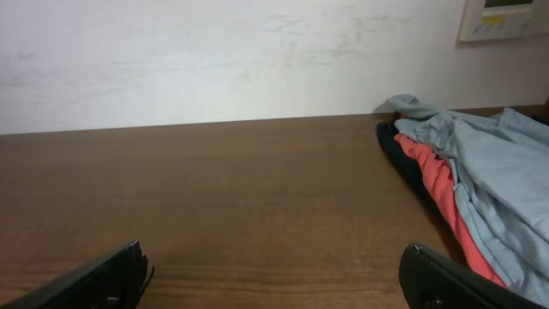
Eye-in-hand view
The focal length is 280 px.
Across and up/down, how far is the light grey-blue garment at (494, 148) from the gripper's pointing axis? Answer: 27.7 cm right, 6.6 cm down
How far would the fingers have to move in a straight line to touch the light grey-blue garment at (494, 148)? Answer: 37.6 cm
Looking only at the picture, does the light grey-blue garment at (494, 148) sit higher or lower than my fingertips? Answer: higher
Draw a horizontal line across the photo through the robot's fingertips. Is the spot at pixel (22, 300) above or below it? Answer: below
